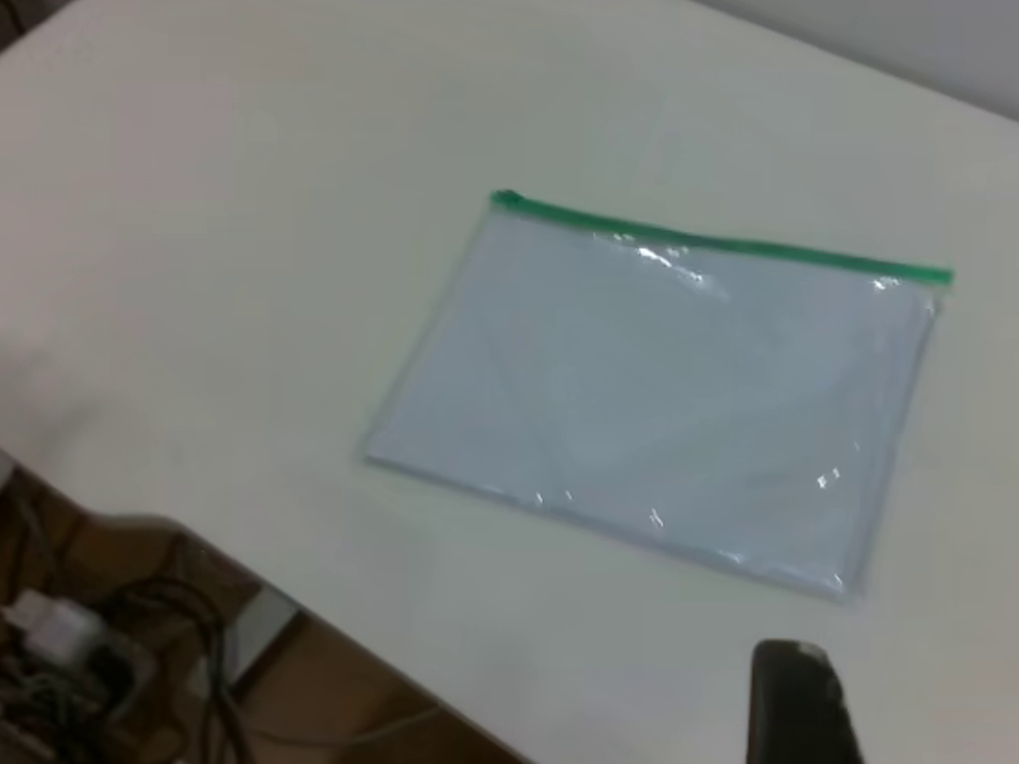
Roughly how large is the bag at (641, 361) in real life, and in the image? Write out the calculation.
Real size ≈ 30.6 cm
Edges: (441, 302), (898, 438)
Size in the image = √((898 - 441)² + (438 - 302)²) = 477 px
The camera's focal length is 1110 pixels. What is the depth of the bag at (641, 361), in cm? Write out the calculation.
Depth = focal length × real size / size in the image = 1110 × 30.6 / 477 = 71.2 cm
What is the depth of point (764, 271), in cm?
73.2
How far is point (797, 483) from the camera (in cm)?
65.0
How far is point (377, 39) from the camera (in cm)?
89.0
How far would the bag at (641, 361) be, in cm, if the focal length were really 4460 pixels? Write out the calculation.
Depth = focal length × real size / size in the image = 4460 × 30.6 / 477 = 286.1 cm
